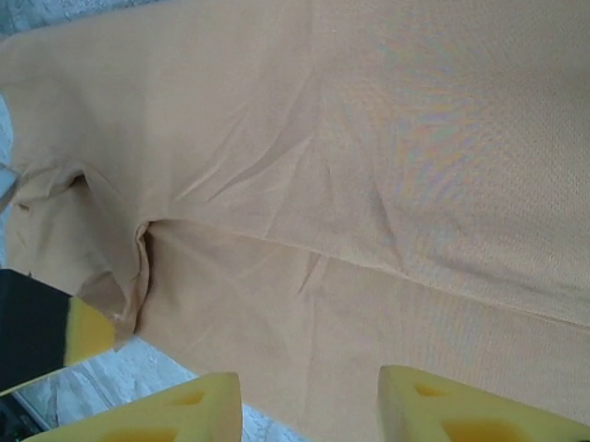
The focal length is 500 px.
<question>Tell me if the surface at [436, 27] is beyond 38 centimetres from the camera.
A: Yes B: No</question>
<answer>B: No</answer>
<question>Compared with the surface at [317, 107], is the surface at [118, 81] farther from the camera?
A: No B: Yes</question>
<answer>B: Yes</answer>
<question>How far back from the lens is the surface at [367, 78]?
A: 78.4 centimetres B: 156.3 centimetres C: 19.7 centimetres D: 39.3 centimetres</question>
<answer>C: 19.7 centimetres</answer>
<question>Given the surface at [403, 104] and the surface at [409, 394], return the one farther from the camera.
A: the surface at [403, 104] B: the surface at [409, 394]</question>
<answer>A: the surface at [403, 104]</answer>
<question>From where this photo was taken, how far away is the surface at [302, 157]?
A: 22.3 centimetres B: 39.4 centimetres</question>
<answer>A: 22.3 centimetres</answer>
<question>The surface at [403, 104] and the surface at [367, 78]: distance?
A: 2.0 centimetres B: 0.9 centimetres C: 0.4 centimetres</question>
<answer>A: 2.0 centimetres</answer>
